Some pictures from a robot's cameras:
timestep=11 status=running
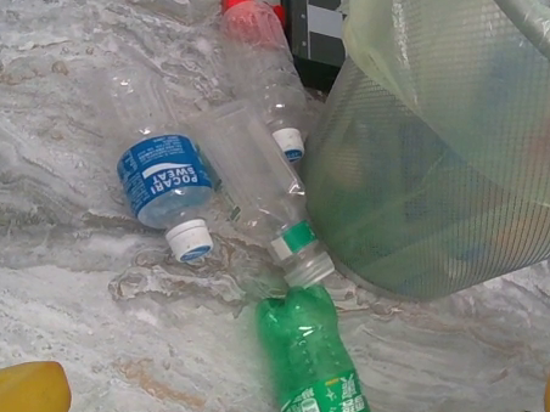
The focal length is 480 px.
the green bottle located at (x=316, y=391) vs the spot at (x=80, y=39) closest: The green bottle located at (x=316, y=391)
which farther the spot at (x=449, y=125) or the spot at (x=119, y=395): The spot at (x=119, y=395)
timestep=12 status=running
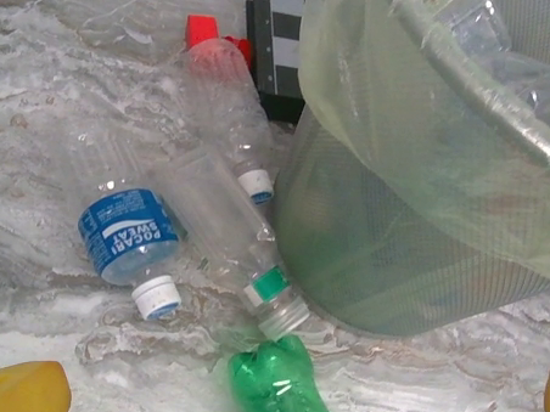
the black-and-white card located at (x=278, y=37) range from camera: 0.509 metres
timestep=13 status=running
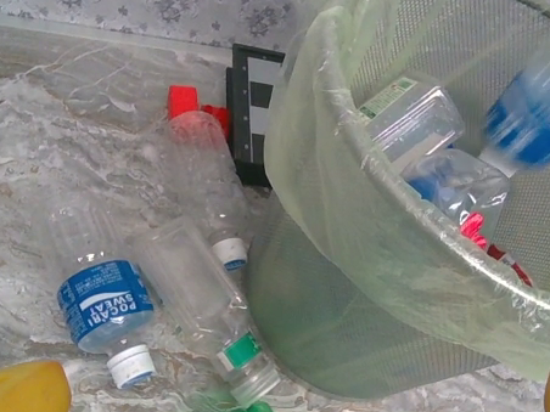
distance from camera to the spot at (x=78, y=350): 0.396 metres
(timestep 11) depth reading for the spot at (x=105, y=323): 0.355 metres
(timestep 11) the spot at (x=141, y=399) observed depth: 0.339 metres
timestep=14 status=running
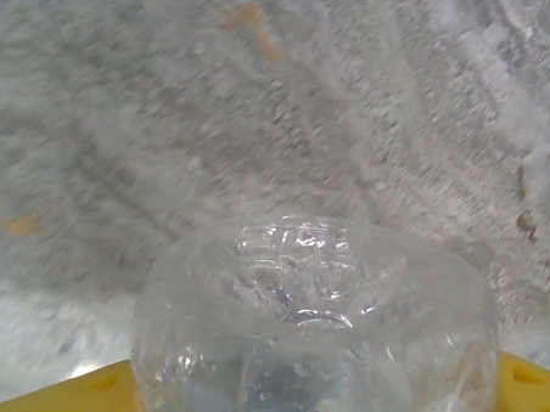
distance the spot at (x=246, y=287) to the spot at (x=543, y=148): 0.093 metres
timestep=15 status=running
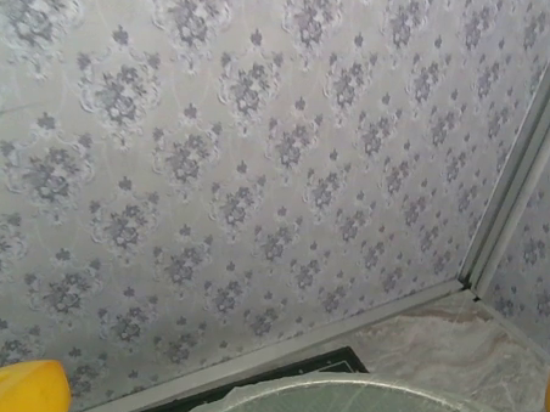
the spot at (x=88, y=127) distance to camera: 0.391 metres
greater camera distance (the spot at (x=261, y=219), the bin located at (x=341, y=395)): The spot at (x=261, y=219)
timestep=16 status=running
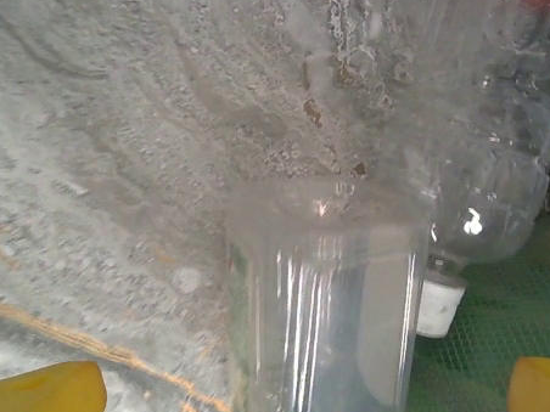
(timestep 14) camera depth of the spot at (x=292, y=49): 0.103 metres
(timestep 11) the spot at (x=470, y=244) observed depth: 0.300 metres
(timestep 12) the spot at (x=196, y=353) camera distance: 0.376 metres
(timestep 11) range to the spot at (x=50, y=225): 0.377 metres
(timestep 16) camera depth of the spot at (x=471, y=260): 0.180 metres
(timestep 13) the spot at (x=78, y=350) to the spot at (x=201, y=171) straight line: 0.185 metres
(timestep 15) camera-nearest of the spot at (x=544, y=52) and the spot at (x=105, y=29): The spot at (x=105, y=29)
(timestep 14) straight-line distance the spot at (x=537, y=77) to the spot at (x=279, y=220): 0.078 metres
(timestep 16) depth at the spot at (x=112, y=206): 0.170 metres
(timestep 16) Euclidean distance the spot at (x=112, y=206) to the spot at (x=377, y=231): 0.092 metres
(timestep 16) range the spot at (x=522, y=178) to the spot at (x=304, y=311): 0.096 metres
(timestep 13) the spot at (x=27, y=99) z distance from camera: 0.511 metres
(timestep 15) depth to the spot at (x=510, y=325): 0.766 metres
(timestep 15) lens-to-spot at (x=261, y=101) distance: 0.459 metres
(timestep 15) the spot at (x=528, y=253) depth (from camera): 0.769 metres
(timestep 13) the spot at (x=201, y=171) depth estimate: 0.453 metres
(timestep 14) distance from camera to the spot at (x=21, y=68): 0.091 metres
